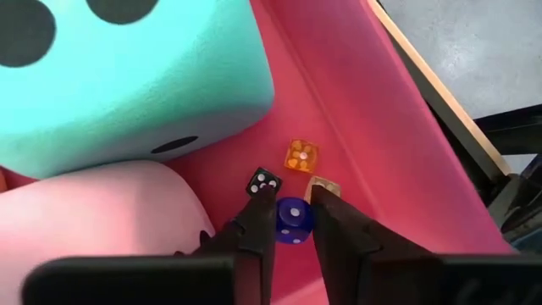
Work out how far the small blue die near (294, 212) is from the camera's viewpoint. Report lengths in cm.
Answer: ~9.9 cm
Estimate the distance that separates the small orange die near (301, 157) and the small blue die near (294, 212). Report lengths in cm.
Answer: ~4.0 cm
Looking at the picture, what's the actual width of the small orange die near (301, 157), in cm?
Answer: ~1.4 cm
